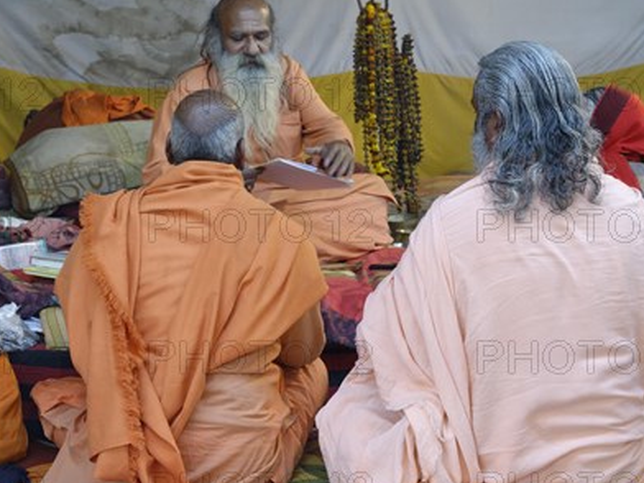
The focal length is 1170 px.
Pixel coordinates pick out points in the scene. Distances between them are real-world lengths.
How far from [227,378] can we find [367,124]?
133 inches

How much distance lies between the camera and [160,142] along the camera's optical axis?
5587 mm

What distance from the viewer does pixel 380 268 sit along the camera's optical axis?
5201 millimetres

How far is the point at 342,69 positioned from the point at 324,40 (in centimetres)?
27

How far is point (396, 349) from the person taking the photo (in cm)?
343

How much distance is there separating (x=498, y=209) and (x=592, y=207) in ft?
0.95

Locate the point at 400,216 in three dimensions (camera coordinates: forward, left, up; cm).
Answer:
(651, -43, 14)

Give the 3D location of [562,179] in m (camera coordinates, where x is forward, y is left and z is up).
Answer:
(3.43, -0.70, 0.18)

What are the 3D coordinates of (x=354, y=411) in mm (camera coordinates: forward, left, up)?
(3581, -98, -521)

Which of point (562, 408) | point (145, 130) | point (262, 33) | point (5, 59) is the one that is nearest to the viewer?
point (562, 408)

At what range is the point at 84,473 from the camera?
3.57 metres

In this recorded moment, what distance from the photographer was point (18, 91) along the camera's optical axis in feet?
28.3

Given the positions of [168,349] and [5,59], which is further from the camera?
[5,59]

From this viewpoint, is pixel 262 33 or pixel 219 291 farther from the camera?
pixel 262 33

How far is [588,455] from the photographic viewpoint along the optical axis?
11.3ft

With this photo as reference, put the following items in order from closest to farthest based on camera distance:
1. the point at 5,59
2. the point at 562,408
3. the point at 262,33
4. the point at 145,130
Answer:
1. the point at 562,408
2. the point at 262,33
3. the point at 145,130
4. the point at 5,59

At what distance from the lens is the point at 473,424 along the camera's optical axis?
344cm

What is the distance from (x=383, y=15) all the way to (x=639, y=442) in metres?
3.69

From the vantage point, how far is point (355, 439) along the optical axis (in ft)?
11.5

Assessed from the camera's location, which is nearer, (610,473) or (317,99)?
(610,473)

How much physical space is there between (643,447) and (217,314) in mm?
1359

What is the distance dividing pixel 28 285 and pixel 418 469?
1963 millimetres

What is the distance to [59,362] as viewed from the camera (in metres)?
4.24
